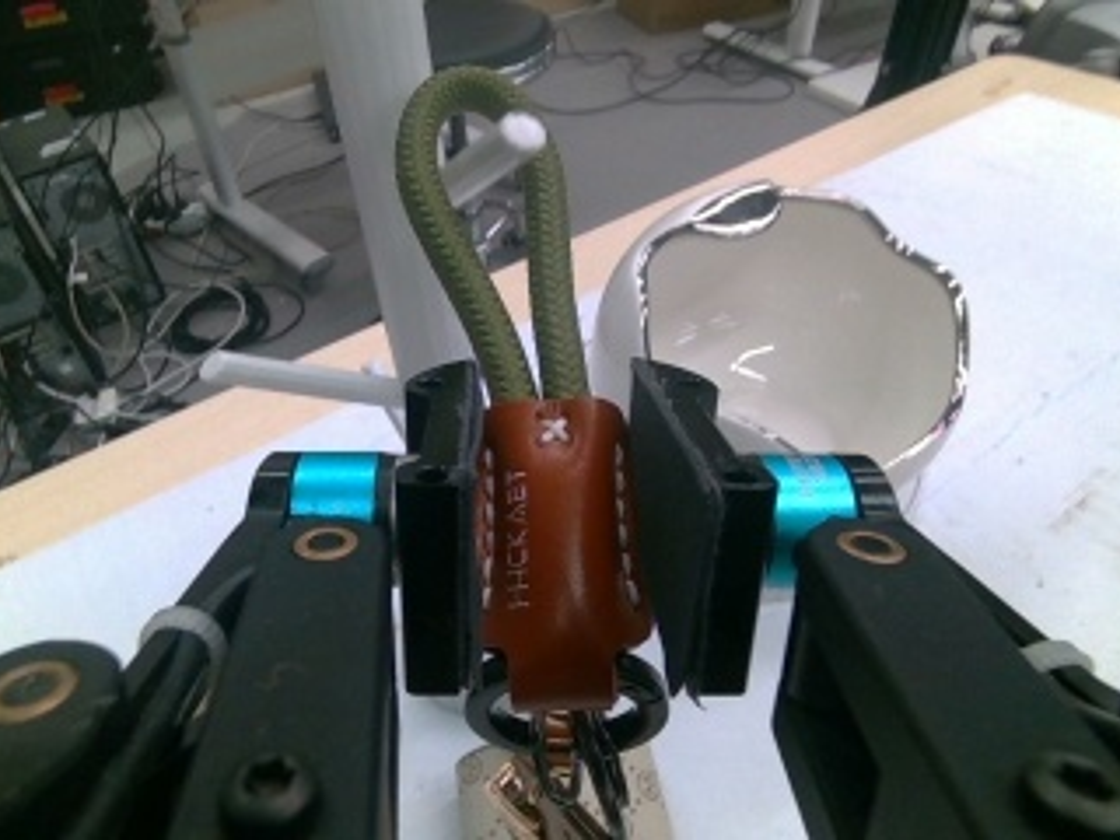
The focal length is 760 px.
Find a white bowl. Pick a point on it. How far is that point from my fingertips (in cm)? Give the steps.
Where the fingertips would meet: at (551, 470), depth: about 11.4 cm
White bowl: at (771, 295), depth: about 32.6 cm
Forward = object depth - fingertip depth = 32.6 - 11.4 = 21.2 cm
Right of the fingertips: about 11.3 cm
Down from the fingertips: about -6.1 cm
Distance = sqrt(forward^2 + right^2 + down^2) = sqrt(21.2^2 + 11.3^2 + (-6.1)^2) = 24.8 cm
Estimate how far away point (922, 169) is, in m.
0.507
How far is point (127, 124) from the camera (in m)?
2.198
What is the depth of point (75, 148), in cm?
136.9
